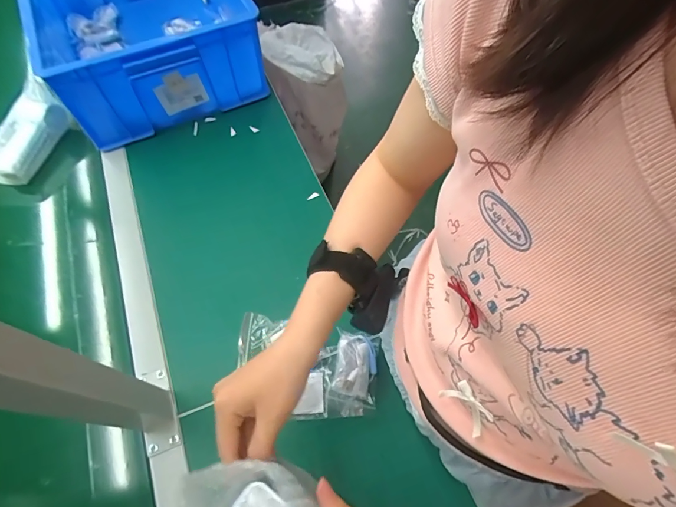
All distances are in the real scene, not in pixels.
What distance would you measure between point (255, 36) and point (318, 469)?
2.219ft

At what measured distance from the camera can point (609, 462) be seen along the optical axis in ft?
0.58

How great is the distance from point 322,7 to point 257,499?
2.72 meters

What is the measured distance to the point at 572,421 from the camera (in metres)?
0.19

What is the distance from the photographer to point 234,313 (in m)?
0.87

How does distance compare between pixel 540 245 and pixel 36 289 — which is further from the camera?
pixel 36 289

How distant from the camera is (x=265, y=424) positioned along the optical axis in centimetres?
28.9

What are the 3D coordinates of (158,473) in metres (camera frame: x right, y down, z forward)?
(-0.210, 0.256, 0.453)

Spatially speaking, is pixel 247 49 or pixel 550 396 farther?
pixel 247 49

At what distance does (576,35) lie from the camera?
144 millimetres

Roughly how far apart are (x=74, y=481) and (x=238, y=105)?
29.36 inches

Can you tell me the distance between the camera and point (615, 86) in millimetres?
146

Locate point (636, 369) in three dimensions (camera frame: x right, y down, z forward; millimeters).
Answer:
(124, 48, 161)

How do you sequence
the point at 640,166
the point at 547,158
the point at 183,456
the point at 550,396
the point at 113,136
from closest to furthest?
1. the point at 640,166
2. the point at 547,158
3. the point at 550,396
4. the point at 183,456
5. the point at 113,136

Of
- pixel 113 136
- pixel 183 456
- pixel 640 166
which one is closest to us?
pixel 640 166

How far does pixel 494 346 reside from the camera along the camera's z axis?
0.24 meters

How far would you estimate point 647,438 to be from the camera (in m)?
0.16

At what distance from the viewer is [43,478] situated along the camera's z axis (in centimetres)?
65.9

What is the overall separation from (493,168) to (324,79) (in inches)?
32.75

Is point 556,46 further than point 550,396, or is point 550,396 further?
point 550,396

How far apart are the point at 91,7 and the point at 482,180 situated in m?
0.98

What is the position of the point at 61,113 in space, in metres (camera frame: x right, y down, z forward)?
(-0.502, -0.254, 0.703)

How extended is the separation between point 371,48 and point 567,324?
2368 mm
